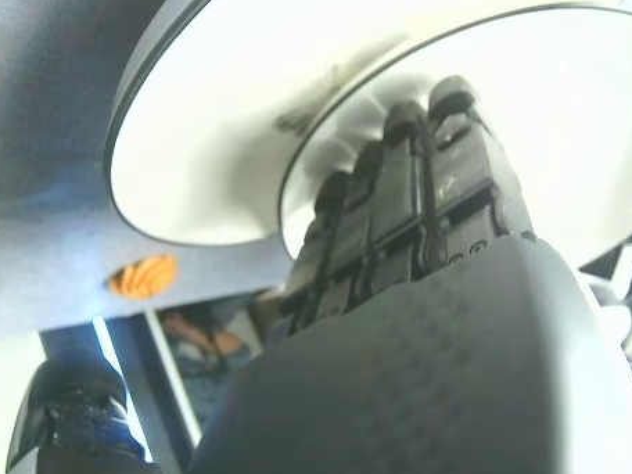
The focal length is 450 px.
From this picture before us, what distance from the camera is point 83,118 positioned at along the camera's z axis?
139 millimetres

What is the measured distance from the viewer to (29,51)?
11.0 centimetres

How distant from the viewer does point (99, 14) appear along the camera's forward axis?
110 millimetres

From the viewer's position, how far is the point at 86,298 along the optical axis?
0.276 metres

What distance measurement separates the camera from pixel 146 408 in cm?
53.5

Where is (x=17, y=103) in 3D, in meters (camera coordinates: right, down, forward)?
(-0.082, -0.037, 0.122)

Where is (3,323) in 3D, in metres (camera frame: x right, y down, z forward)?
(-0.175, 0.049, 0.249)

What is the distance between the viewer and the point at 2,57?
0.107m

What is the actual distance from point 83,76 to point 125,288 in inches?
6.72

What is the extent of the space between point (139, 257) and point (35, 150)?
123mm

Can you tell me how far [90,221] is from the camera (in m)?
0.196

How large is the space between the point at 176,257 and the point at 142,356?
33.7 cm

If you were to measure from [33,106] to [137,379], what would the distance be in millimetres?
489

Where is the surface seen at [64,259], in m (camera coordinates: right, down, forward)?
(-0.121, 0.011, 0.216)

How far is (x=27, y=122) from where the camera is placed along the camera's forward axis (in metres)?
0.129

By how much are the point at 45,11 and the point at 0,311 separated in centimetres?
19.0

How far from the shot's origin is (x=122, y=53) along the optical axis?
0.124 metres
